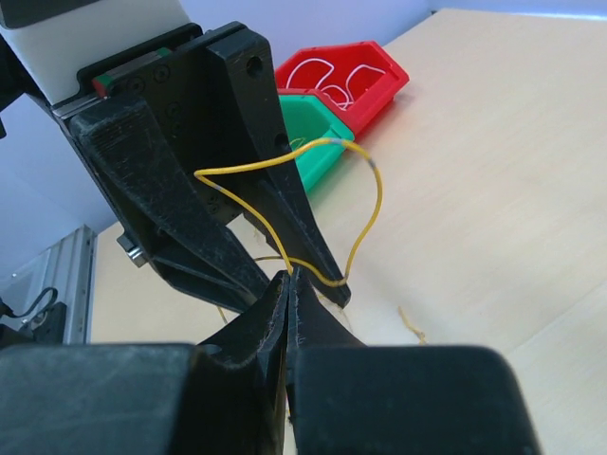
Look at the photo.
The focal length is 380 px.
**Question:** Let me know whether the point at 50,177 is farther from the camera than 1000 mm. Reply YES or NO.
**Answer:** NO.

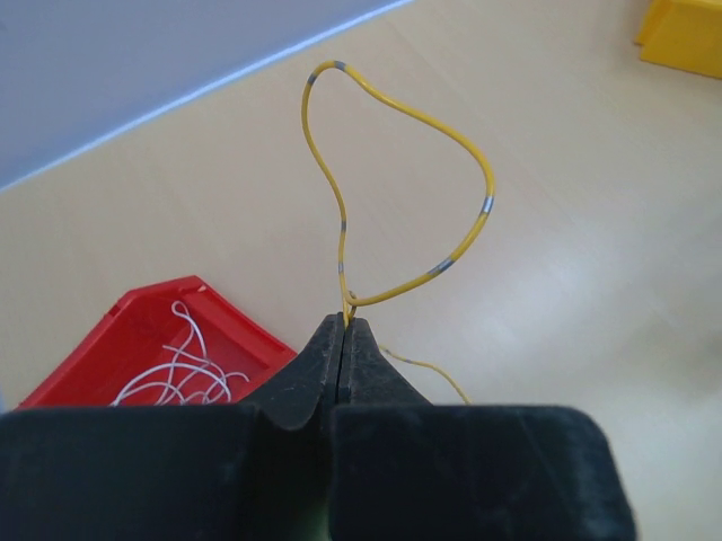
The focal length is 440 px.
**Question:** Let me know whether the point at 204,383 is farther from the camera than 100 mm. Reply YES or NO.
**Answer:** YES.

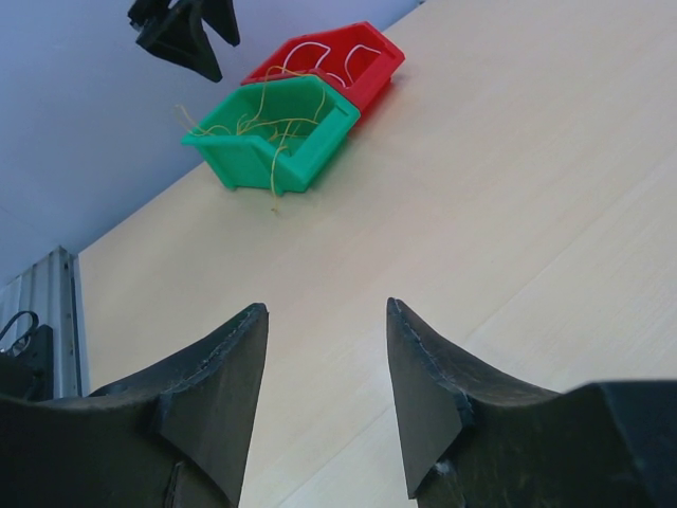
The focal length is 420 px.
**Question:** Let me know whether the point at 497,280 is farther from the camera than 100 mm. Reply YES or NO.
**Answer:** YES.

